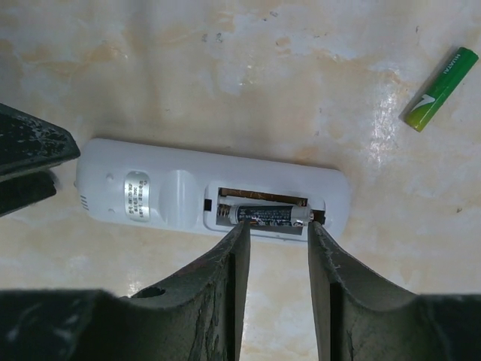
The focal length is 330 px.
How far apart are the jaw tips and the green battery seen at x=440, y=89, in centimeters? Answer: 10.2 centimeters
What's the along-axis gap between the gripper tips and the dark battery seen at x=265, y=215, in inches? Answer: 0.5 inches
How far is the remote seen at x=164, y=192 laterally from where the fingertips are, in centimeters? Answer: 5.7 centimeters left
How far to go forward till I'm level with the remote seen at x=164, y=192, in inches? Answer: 0.8 inches
